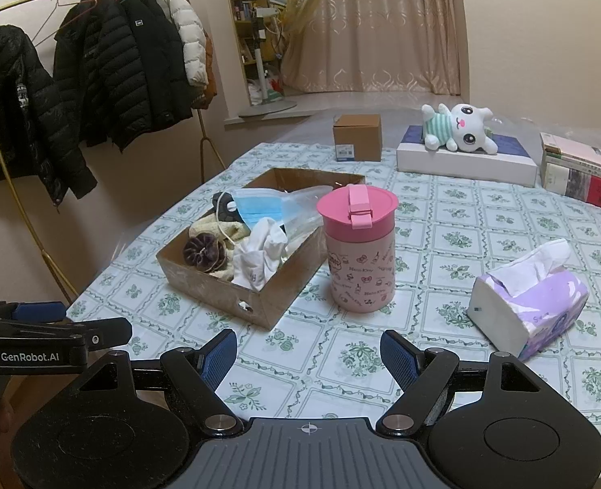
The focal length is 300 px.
**Is the white plush toy at (463,130) in front of the dark purple scrunchie at (203,250), as seen from the camera?**
No

**Farther one, the open cardboard box at (229,294) or the coat rack at (47,257)?**
coat rack

**When you look at this photo, can you tell me which of the two, the purple tissue pack at (528,306) or the white cloth at (261,254), is positioned farther away from the camera that took it?**
white cloth

**distance camera the pink lidded cup at (360,245)
(Unit: metres) Leave out the unit.**
0.317

**closer one? the point at (184,135) / the blue face mask at (259,209)**
blue face mask at (259,209)

